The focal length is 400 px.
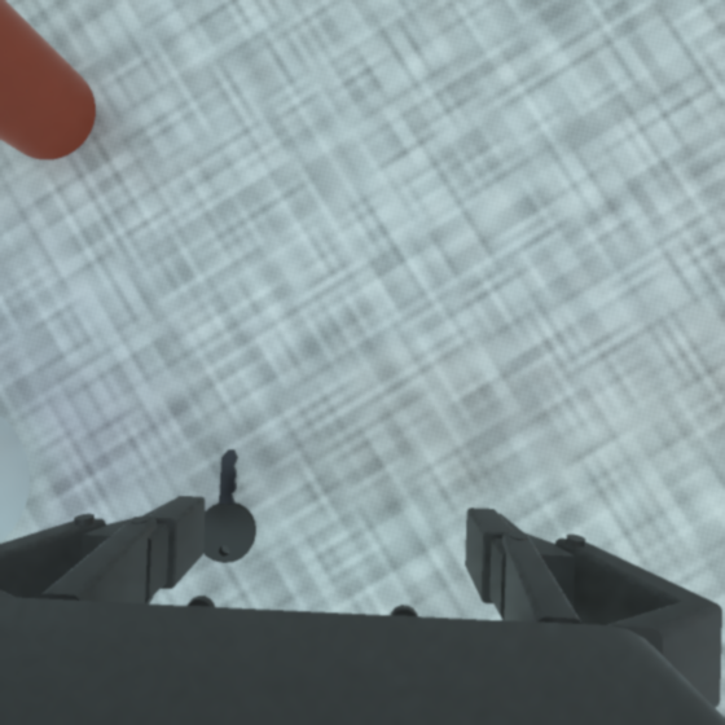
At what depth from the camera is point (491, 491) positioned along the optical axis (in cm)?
15.1

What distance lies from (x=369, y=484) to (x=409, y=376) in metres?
0.044

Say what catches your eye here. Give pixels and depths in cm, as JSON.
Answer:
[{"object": "key", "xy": [228, 518], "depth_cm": 15.1}]

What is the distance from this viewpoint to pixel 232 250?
0.514ft

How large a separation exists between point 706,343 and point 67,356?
24.4 cm

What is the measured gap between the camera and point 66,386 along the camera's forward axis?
0.157 meters

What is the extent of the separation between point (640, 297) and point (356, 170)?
0.118m

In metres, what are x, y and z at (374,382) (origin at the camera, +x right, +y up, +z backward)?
(0.005, -0.008, -0.153)

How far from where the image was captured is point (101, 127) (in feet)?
0.523

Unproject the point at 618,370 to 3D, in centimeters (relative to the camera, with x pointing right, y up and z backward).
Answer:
(9.6, -0.3, -15.1)

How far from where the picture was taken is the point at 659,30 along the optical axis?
0.502 feet

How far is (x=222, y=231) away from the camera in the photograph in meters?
0.157

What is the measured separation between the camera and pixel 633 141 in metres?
0.152

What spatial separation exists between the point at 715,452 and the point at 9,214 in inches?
11.27

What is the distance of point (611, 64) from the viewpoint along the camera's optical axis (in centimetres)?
15.3
